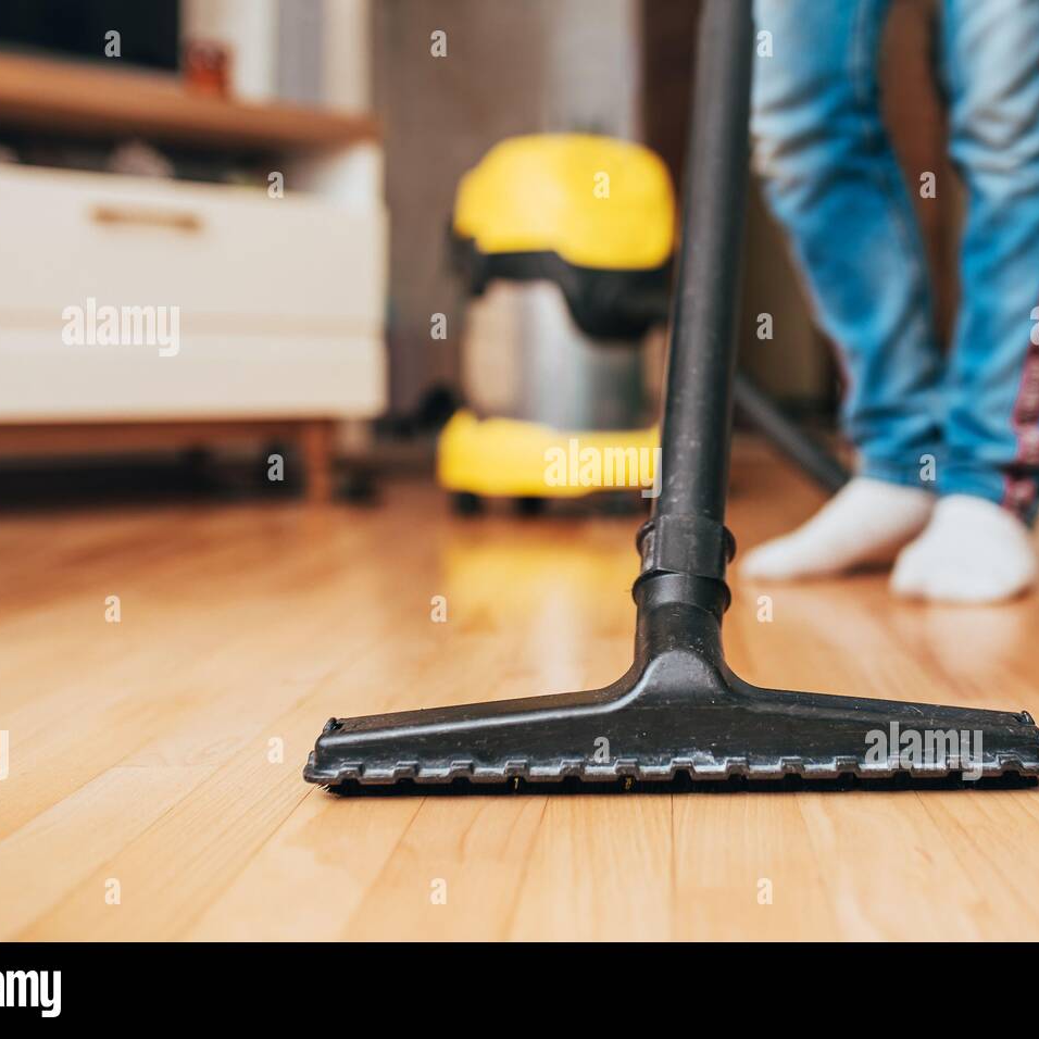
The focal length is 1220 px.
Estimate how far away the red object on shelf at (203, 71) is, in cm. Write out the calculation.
Edge pixels: (206, 39), (206, 92)
Real span ≈ 8.9 cm
Apparent span = 92 - 39 = 53 px
Depth = focal length × real span / apparent span = 1220 × 8.9 / 53 = 204.9 cm
